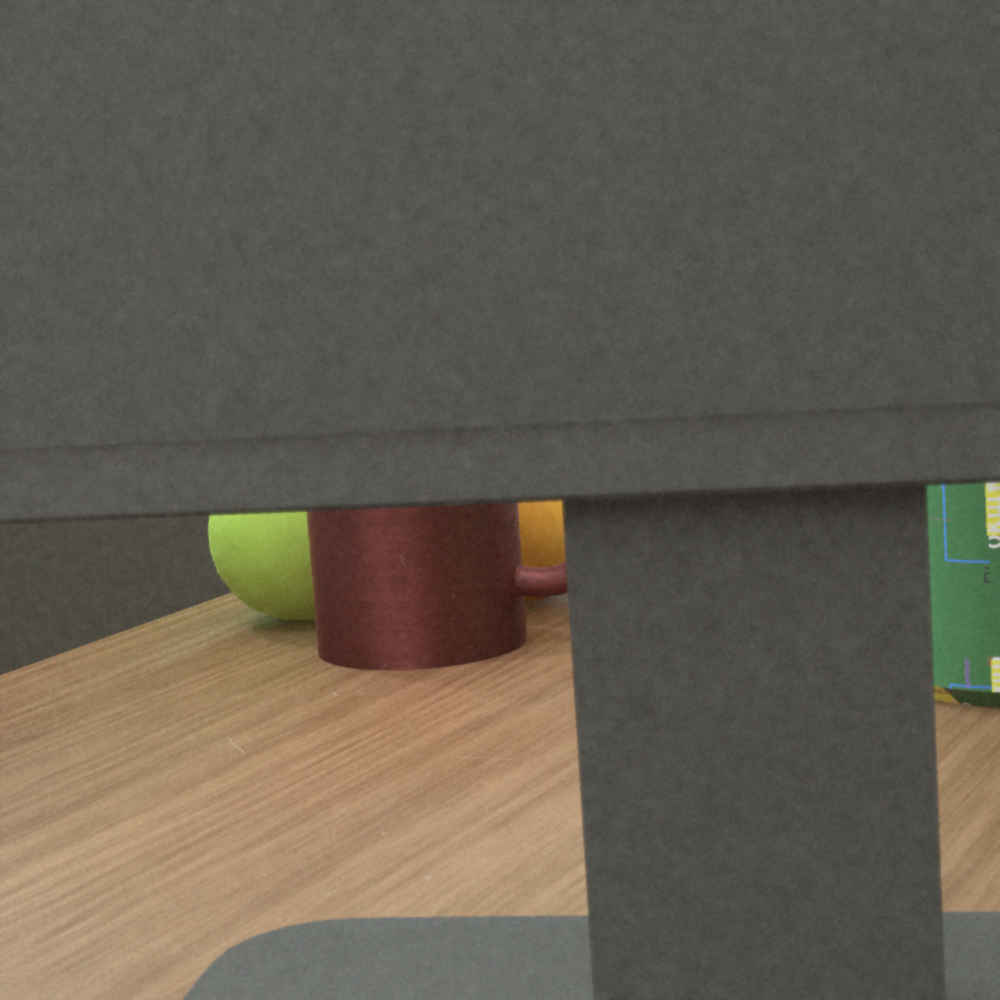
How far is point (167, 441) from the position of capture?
0.325m

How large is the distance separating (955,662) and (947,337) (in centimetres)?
29.5

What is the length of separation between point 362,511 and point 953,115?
39.3 cm

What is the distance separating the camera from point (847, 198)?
0.303 meters

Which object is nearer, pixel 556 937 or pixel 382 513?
pixel 556 937

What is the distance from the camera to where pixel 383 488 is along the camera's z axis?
32.1 centimetres

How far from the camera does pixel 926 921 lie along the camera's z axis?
32.9cm

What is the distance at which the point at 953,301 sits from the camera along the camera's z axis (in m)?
0.303

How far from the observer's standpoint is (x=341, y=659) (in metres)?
0.688

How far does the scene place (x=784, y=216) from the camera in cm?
30.5

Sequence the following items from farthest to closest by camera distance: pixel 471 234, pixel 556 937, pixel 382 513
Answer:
1. pixel 382 513
2. pixel 556 937
3. pixel 471 234

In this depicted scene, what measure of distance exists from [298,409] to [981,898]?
20.2 centimetres

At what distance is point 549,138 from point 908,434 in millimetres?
67

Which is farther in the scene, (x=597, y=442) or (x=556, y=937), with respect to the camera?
(x=556, y=937)

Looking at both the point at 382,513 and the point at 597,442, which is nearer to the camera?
the point at 597,442

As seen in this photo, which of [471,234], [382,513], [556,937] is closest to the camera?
[471,234]

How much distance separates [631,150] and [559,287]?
0.022 m

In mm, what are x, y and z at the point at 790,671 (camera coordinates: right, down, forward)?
(44, 26, 326)

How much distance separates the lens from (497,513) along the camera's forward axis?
68.4 centimetres

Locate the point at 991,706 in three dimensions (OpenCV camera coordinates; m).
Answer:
(0.135, 0.057, 0.587)

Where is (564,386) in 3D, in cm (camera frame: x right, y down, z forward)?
(0.9, -1.7, 31.4)

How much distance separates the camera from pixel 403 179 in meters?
0.312

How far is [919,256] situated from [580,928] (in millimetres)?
166
